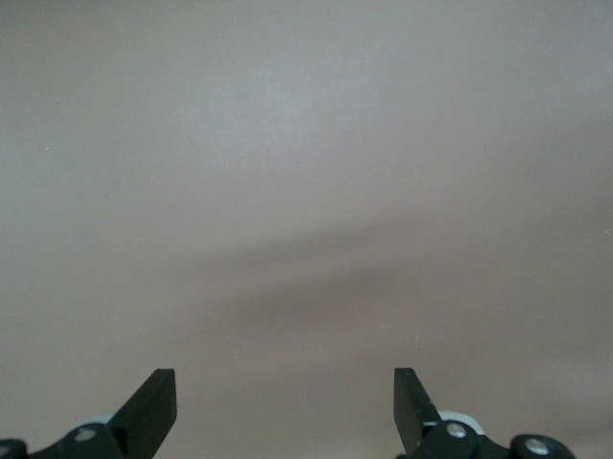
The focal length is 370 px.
**Give the depth of pixel [248, 233] relative to the camera. Answer in a sentence.**
Pixel [248, 233] appears at a camera distance of 55.1 cm.

**From where this photo was taken, how far away is pixel [575, 231]? Answer in a sentence.**
From the viewpoint of this photo, pixel [575, 231] is 57.2 cm away.

**Is it pixel [369, 21] or pixel [232, 321] that's closer to the camera? Answer in a sentence.**
Of pixel [369, 21] and pixel [232, 321], the lower depth value goes to pixel [369, 21].

**Tell me the distance between the camera and pixel [405, 276]. Answer in a sentence.**
Measured from the camera, pixel [405, 276] is 57.5 cm away.

**How far into the scene is pixel [233, 29], counting from the camera? Answer in a sentence.**
Pixel [233, 29] appears at a camera distance of 49.2 cm.

